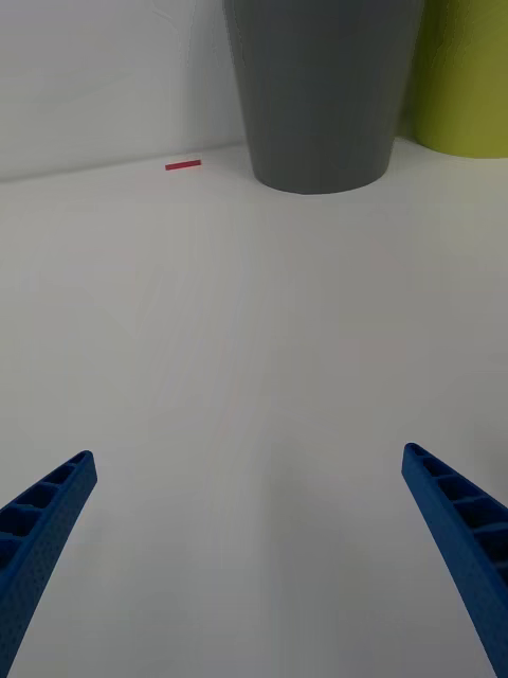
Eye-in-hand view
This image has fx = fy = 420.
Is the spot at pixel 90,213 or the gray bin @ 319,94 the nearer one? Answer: gray bin @ 319,94
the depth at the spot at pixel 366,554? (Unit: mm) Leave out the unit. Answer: 166
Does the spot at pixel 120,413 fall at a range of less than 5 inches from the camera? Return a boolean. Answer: False
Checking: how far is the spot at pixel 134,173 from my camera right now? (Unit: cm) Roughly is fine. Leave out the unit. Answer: 53
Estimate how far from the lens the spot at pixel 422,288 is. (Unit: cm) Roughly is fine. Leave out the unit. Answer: 30
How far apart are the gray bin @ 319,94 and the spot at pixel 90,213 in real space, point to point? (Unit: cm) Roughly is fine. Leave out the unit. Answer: 26
